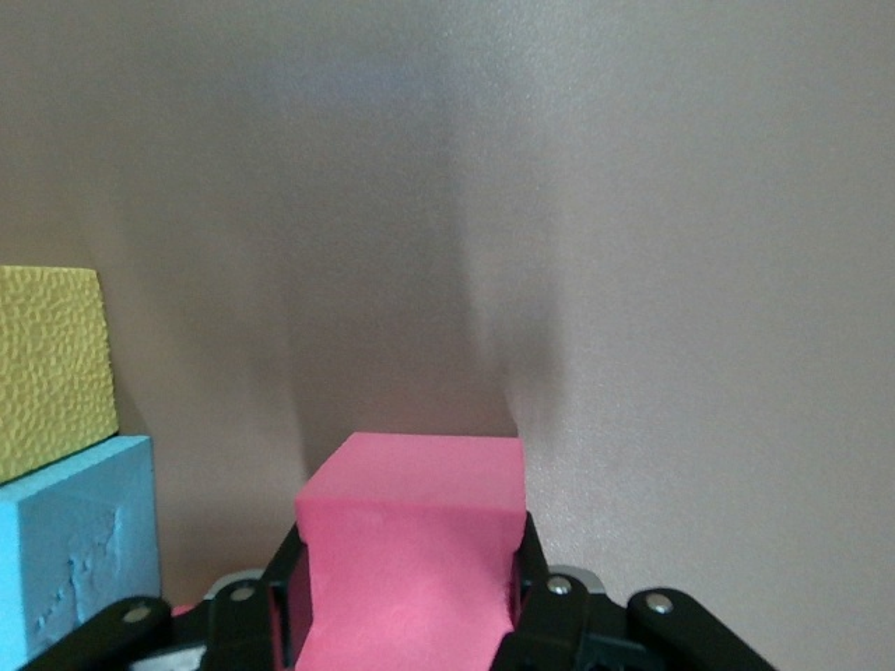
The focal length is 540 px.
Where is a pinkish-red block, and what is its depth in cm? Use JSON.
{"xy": [413, 531], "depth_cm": 13.5}
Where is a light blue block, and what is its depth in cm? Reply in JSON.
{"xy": [77, 547], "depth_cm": 15.8}
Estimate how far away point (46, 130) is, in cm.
18.6
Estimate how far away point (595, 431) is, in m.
0.19
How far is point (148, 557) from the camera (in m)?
0.19
